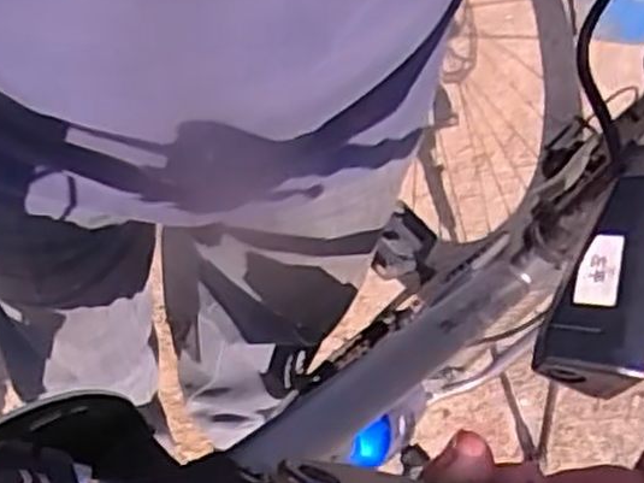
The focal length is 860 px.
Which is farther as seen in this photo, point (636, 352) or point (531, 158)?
point (531, 158)

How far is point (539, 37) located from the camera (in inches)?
65.63

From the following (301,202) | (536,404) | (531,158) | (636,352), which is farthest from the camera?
(531,158)

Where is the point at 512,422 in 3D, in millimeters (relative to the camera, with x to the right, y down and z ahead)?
(278, 268, 1307)

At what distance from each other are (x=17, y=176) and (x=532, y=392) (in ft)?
3.20

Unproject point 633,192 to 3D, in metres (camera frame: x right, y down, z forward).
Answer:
(0.101, -0.016, 0.297)

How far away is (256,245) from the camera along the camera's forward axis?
0.73 metres

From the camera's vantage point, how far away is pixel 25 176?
1.739ft

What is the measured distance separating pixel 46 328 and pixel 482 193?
3.027 feet

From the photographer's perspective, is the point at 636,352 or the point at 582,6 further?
the point at 582,6

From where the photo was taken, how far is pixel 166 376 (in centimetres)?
122.2

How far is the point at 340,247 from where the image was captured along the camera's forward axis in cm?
74.3

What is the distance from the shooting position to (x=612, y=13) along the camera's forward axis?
168.8cm

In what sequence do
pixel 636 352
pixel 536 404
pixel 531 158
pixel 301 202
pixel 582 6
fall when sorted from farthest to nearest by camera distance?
pixel 582 6, pixel 531 158, pixel 536 404, pixel 301 202, pixel 636 352

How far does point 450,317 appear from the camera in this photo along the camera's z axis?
655mm

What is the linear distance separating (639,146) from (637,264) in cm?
36.9

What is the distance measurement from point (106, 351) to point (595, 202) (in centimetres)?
47.7

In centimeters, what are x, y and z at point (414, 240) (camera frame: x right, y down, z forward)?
(11.0, -0.1, 106.8)

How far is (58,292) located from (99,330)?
0.10 metres

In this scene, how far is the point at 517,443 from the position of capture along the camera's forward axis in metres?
1.28

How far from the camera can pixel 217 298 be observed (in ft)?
2.98

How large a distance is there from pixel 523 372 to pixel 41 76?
1.15 m
